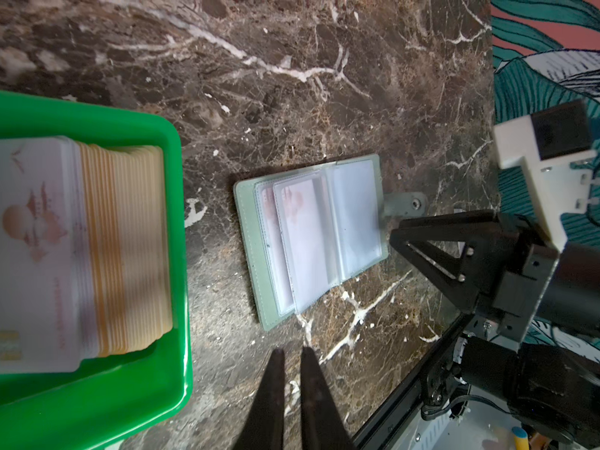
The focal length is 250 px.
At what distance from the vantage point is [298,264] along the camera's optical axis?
200 millimetres

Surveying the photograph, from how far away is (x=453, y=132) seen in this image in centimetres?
37.2

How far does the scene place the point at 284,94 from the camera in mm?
196

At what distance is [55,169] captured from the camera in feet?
0.311

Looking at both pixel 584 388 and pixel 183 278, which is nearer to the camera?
pixel 183 278

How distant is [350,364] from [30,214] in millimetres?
265

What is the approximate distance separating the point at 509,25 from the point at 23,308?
737 mm

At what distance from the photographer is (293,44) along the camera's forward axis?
7.81 inches

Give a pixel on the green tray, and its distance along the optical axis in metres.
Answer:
[175, 218], 0.119 metres

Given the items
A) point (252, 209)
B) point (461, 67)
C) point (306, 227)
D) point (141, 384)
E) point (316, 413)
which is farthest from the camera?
point (461, 67)

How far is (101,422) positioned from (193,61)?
0.612ft

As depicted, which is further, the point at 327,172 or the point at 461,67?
the point at 461,67

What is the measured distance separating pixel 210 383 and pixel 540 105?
0.667 m

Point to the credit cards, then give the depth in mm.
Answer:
(54, 253), 97 mm

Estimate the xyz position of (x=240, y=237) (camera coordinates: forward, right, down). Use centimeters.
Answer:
(18.2, -4.3, 0.8)

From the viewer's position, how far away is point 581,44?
0.422m

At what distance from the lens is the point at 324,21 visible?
215mm

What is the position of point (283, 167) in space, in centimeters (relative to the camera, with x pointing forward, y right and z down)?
(20.0, -1.4, -4.3)

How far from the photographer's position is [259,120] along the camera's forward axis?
185mm
